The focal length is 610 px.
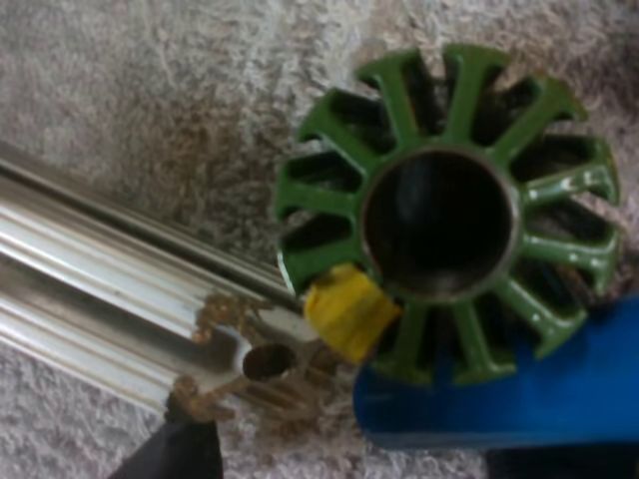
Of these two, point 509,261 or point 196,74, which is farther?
point 196,74

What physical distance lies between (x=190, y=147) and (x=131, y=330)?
0.106 feet

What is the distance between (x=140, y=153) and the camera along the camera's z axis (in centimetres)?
10.3

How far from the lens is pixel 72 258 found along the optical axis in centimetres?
9.7

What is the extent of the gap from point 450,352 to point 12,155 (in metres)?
0.081

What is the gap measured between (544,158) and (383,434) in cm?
4.4

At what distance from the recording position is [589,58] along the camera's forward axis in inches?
3.54

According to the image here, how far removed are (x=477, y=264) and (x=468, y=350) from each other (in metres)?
0.011

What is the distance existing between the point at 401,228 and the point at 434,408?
2.5 cm

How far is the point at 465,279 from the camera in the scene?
0.074 m

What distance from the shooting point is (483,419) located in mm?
83

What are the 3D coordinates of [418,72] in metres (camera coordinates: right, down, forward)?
(0.011, -0.022, 0.075)

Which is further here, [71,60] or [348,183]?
[71,60]

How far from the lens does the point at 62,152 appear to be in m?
0.104

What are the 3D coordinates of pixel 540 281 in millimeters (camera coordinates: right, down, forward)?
(25, 4, 74)

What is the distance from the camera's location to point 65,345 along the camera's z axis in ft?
0.327

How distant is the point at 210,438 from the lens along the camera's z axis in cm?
10.2

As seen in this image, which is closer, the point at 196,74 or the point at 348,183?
the point at 348,183

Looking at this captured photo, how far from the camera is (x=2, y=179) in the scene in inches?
4.07

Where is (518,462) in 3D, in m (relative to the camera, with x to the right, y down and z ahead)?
(0.027, 0.031, 0.089)
